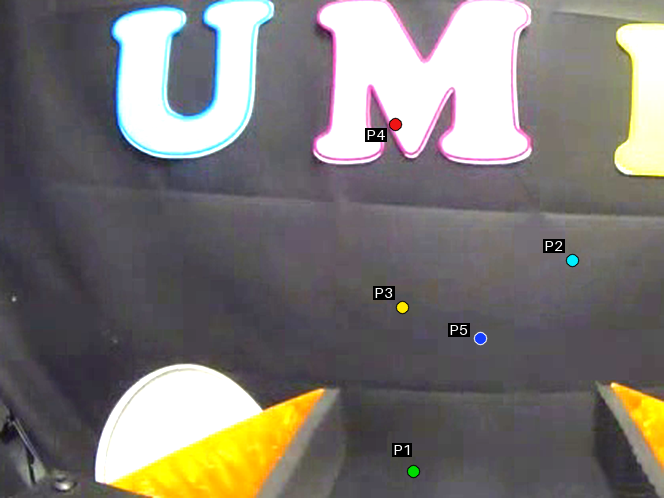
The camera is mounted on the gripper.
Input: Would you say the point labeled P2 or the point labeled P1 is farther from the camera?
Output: The point labeled P1
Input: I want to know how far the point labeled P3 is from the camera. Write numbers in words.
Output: Eighty-nine centimetres
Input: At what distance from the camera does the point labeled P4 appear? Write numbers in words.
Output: Eighty centimetres
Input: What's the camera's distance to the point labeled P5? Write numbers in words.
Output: Eighty-eight centimetres
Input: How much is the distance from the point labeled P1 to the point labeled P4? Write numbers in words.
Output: Eighty-one centimetres
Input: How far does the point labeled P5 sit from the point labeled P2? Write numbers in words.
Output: Twenty-three centimetres
